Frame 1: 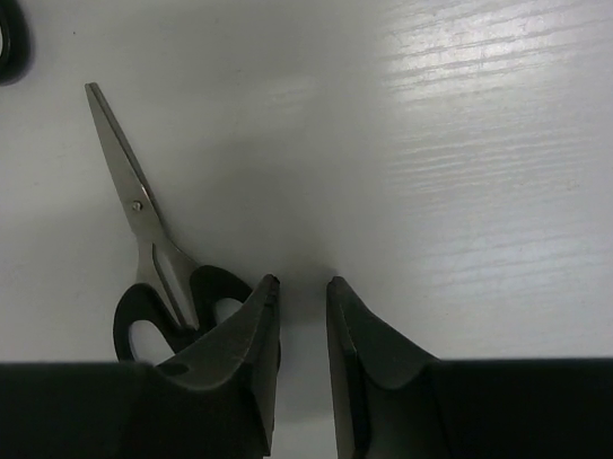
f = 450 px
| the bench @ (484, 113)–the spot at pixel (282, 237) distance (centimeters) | 7 |
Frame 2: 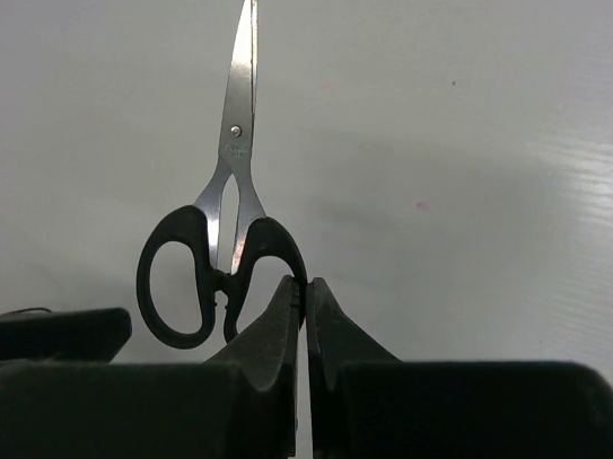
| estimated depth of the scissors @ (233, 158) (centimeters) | 14 |
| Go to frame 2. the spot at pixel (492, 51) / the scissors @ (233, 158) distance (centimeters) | 20 |
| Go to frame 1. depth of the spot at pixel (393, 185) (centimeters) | 14 |
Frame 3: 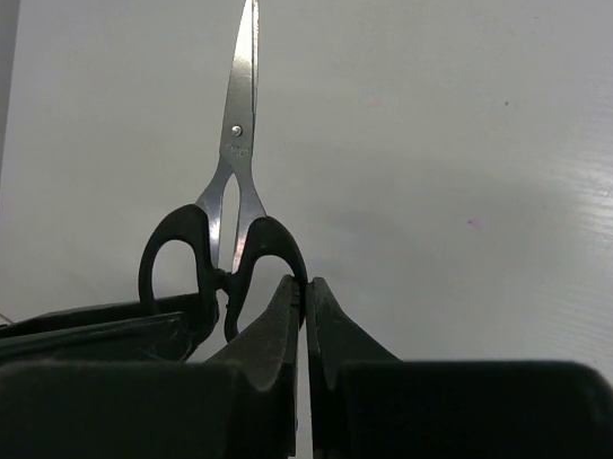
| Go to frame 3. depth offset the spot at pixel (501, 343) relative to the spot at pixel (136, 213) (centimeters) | -16 |
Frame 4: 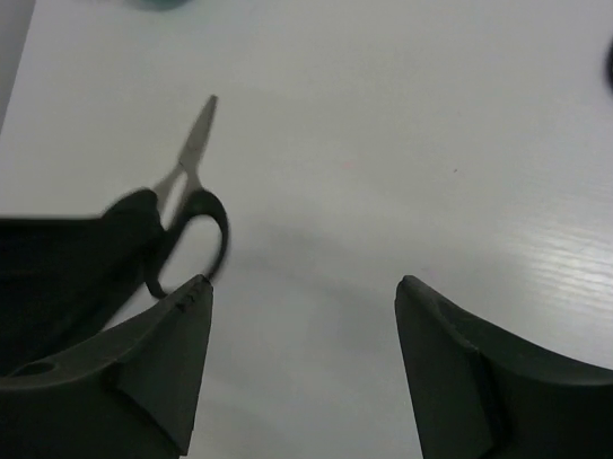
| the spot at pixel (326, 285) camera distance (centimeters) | 37 |
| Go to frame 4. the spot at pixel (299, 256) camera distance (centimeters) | 39 |
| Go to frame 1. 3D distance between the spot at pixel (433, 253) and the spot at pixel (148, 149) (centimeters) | 10 |
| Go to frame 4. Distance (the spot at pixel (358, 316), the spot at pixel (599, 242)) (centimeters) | 18 |
